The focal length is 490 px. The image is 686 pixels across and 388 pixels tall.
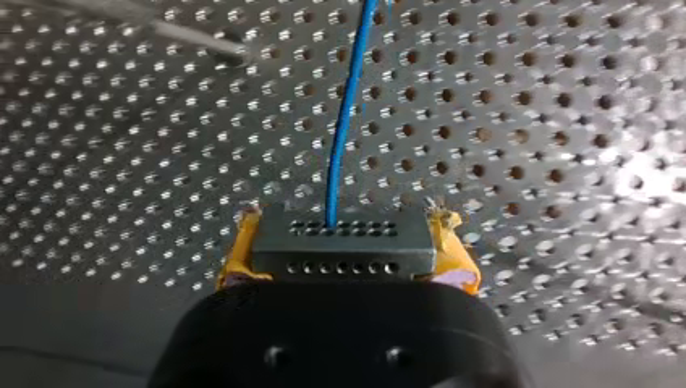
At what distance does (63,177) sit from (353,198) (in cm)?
21.0

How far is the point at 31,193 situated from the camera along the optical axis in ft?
1.171

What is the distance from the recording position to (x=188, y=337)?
78 millimetres

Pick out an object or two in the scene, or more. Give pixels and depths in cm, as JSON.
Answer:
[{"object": "dark connector", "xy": [340, 241], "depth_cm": 11.3}]

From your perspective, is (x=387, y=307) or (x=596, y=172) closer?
(x=387, y=307)

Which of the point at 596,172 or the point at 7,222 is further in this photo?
the point at 7,222

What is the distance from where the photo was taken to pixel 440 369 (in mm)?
70

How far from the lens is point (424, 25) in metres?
0.275

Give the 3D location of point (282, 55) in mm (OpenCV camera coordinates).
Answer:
(-38, -92, 296)

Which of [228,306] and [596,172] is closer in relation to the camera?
[228,306]

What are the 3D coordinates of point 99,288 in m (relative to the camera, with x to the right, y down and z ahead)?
(-0.180, 0.060, 0.360)

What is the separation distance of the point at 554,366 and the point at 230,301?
0.879 ft

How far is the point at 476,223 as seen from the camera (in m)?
0.289

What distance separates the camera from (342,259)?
0.361 ft

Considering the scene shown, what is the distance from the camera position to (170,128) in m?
0.323

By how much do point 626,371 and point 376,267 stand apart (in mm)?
248

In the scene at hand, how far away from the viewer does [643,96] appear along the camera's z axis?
258 millimetres

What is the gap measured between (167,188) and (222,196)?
41 millimetres
